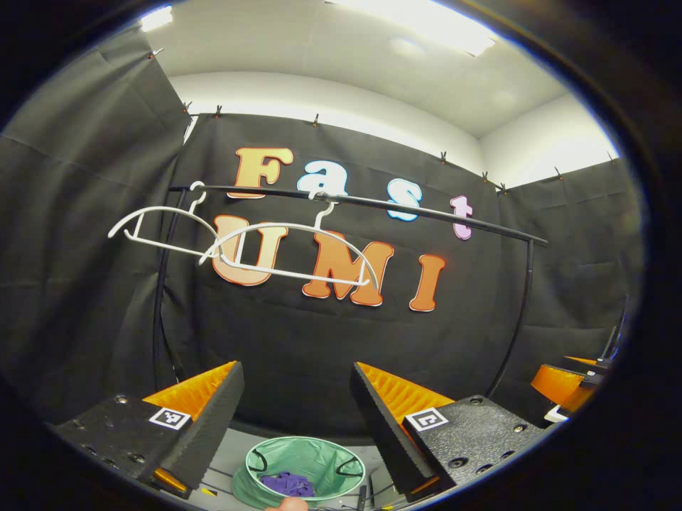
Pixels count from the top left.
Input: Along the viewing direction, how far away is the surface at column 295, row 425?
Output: About 88.8cm.
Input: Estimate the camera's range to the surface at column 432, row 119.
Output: About 156.7cm.
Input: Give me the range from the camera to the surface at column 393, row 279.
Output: About 99.0cm.
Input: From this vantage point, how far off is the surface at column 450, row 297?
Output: About 99.1cm.
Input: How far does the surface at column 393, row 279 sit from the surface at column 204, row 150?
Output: About 116.2cm.
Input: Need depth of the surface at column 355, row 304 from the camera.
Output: About 94.7cm.
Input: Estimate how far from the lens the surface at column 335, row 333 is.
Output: About 92.5cm.
